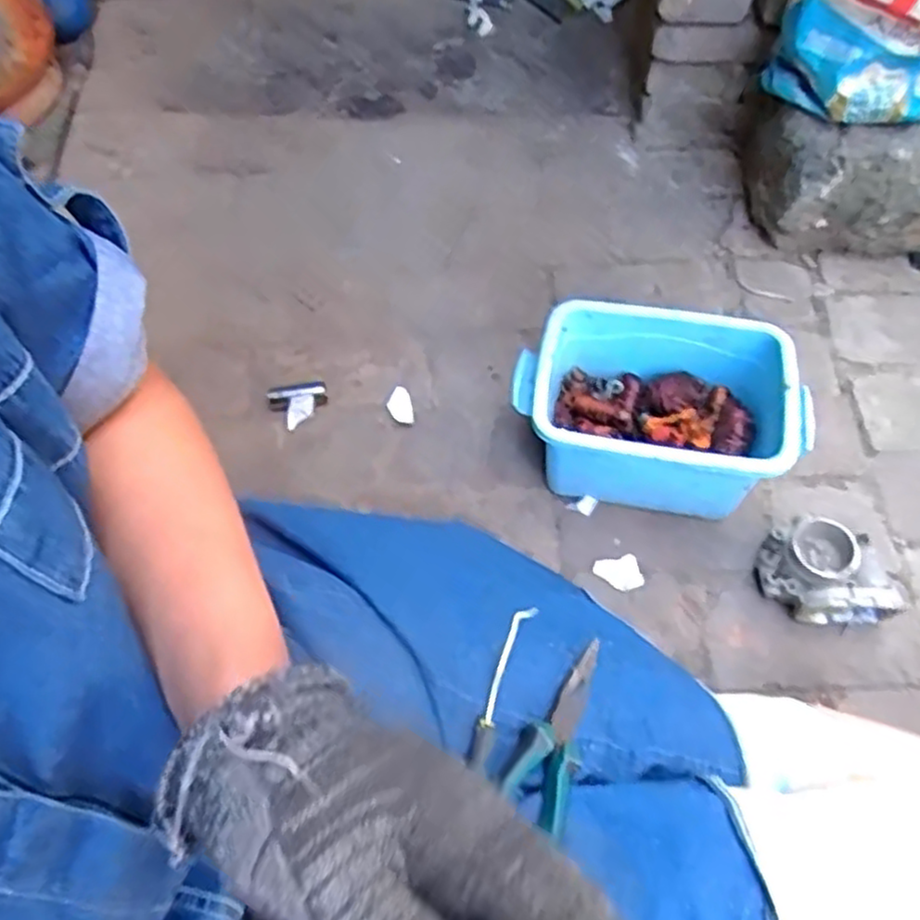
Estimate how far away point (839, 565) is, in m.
0.734
